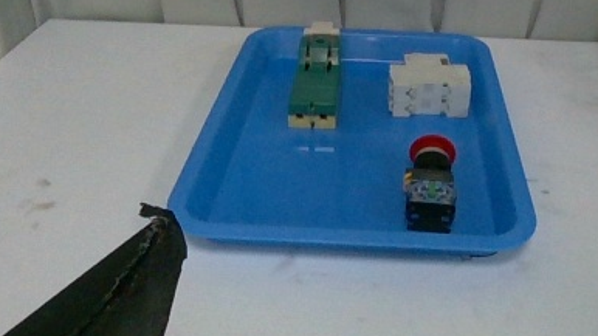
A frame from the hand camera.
Going 80 cm along the direction the fingers point: short of the blue tray @ (262,181) still? (Y/N)
Answer:
N
In image terms, is the blue tray @ (262,181) left of the end effector? (Y/N)
Answer:
Y
